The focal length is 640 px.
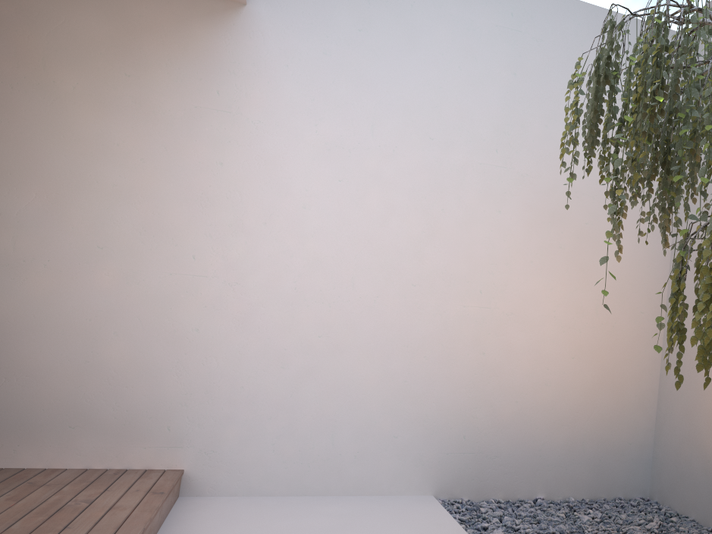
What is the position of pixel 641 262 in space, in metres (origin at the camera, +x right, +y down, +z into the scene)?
(1.86, -0.05, 3.96)

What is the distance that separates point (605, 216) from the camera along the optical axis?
396 cm

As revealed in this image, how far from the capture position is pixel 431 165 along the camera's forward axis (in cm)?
386

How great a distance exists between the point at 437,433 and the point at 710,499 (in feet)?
5.40

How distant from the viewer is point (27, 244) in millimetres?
3611

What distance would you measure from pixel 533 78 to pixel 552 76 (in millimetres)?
133

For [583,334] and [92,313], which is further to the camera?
[583,334]

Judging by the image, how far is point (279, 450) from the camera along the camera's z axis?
3628mm

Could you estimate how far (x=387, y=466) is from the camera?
3675mm

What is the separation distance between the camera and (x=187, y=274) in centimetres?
367

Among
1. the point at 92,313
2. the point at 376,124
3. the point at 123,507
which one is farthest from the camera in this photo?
the point at 376,124

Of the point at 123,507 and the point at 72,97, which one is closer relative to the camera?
the point at 123,507

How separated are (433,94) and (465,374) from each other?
168 cm

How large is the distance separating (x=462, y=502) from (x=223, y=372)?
4.97 feet

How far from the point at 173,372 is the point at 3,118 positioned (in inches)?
55.8

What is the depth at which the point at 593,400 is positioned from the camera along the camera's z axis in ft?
12.6

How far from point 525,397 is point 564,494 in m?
0.68

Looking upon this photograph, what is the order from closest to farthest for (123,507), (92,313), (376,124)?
1. (123,507)
2. (92,313)
3. (376,124)

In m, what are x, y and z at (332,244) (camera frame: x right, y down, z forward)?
(-0.12, -0.12, 3.76)

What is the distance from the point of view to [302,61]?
3.83 m

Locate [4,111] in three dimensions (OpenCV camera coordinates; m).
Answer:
(-1.59, -0.71, 3.66)

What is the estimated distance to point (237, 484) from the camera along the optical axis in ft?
11.8

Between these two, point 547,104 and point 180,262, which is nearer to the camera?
point 180,262
